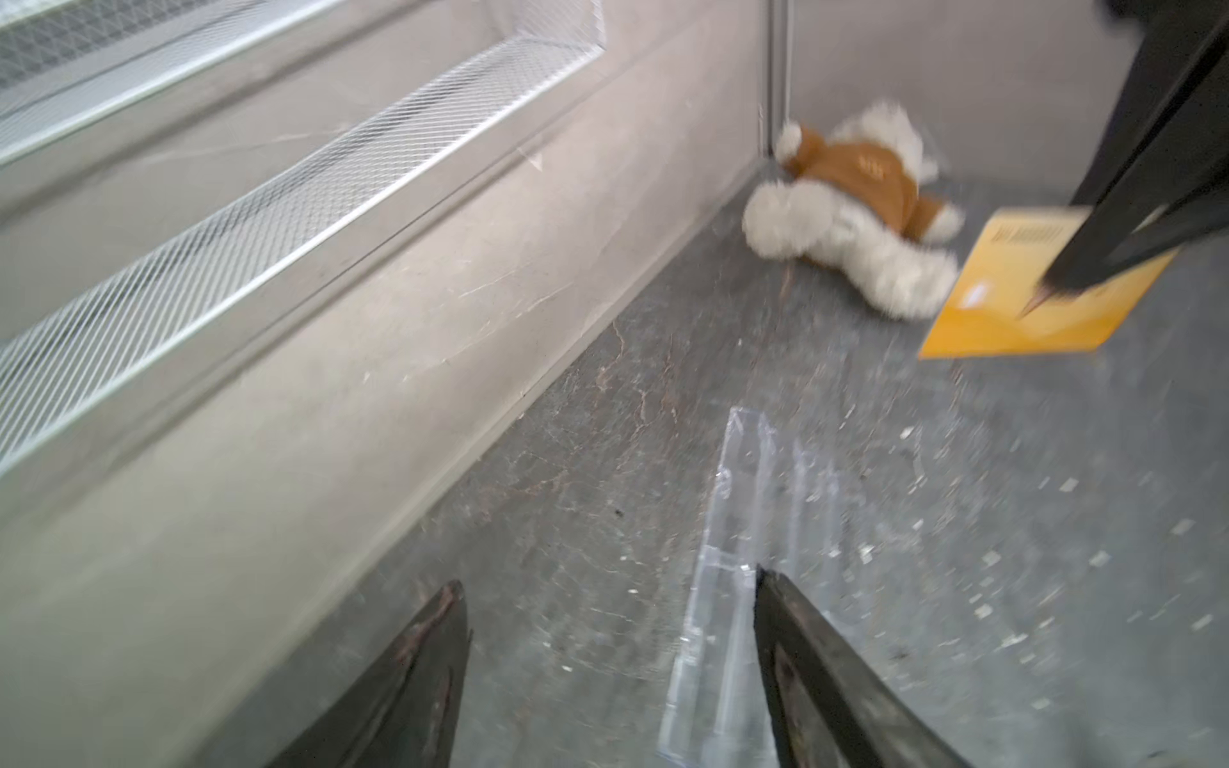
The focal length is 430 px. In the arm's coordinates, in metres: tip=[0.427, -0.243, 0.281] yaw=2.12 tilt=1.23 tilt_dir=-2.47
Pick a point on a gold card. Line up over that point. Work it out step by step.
Gold card: at (979, 326)
Where the gripper would land: (751, 728)
Offset right in the image ~ 0.136 m
Offset up in the image ~ 0.102 m
Image right, in the arm's axes = (cos(yaw), sin(yaw)) = (cos(2.12), sin(2.12)) = (-0.522, 0.853)
Image up, in the arm's axes = (-sin(yaw), cos(yaw)) = (-0.853, -0.522)
Move = offset right * image right + offset up * image up = 0.136 * (-0.522, 0.853) + 0.102 * (-0.853, -0.522) = (-0.158, 0.063) m
Target = tip + move = (0.427, -0.243) + (-0.158, 0.063) = (0.269, -0.180) m
Distance to move = sqrt((-0.158)**2 + 0.063**2) = 0.170 m
Already lined up (within 0.02 m)? 0.170 >= 0.02, so no
